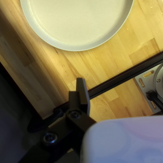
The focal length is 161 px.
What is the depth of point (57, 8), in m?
0.374
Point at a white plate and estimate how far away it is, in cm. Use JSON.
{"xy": [79, 18], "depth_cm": 37.7}
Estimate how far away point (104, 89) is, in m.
0.431
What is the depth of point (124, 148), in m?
0.065
